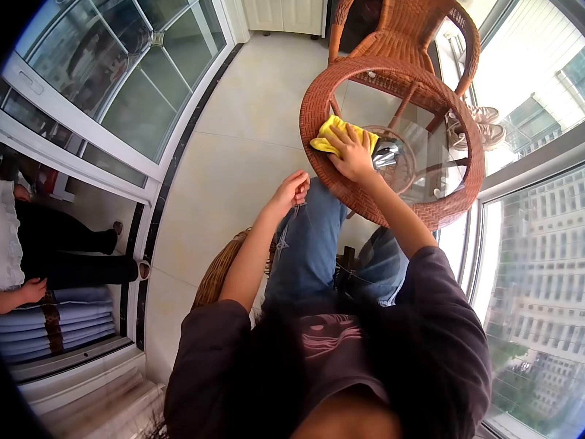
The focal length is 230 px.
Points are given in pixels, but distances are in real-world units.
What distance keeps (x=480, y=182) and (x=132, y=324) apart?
1678 mm

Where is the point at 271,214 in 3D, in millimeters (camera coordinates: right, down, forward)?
(-41, -9, 440)

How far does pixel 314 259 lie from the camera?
514 mm

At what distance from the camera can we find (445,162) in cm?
69.9

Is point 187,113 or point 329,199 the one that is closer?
point 329,199

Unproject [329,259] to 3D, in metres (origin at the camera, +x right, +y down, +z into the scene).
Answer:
(0.089, 0.097, 0.529)

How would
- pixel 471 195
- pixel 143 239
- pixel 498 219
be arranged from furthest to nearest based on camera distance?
1. pixel 143 239
2. pixel 498 219
3. pixel 471 195

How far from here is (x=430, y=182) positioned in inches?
29.81

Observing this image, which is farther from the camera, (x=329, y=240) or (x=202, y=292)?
(x=329, y=240)

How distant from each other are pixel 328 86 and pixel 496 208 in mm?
804

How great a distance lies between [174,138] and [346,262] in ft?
3.64

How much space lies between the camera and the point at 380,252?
52.8 cm

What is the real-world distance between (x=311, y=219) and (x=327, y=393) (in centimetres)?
39.9

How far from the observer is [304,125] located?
511 millimetres

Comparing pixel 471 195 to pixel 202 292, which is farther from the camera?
pixel 471 195

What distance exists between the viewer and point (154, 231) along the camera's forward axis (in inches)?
41.87

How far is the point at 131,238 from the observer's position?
1.06m

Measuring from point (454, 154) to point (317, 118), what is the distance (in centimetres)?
58.6

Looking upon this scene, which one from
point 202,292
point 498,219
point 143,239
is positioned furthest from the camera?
point 143,239

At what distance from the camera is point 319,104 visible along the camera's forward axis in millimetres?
519

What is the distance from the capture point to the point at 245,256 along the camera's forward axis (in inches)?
14.97

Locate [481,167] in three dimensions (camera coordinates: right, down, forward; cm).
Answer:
(54.1, -15.0, 46.5)

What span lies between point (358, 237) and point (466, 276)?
0.69 metres
